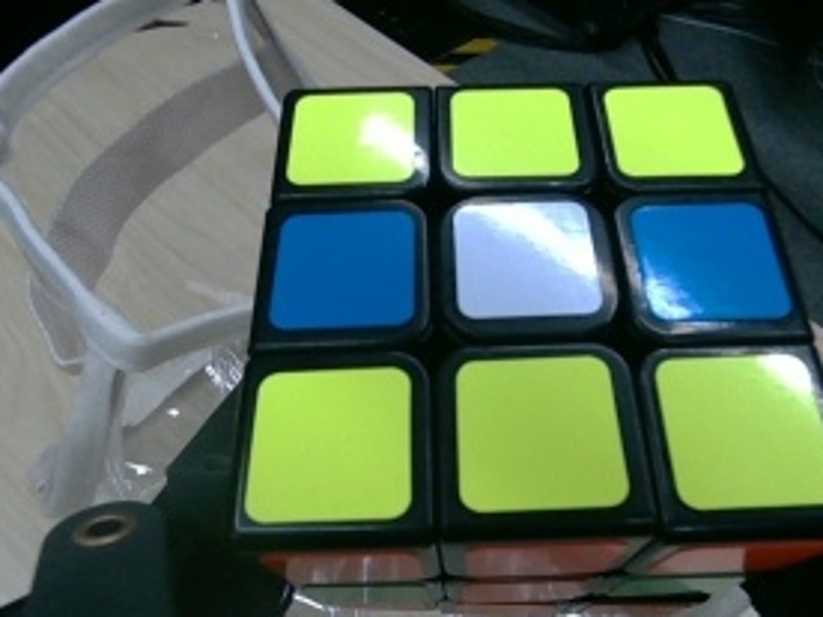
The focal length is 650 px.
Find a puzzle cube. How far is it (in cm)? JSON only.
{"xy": [529, 305], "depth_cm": 7.4}
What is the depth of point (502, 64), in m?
1.696
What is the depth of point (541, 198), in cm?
8.0
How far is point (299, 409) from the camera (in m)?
0.068
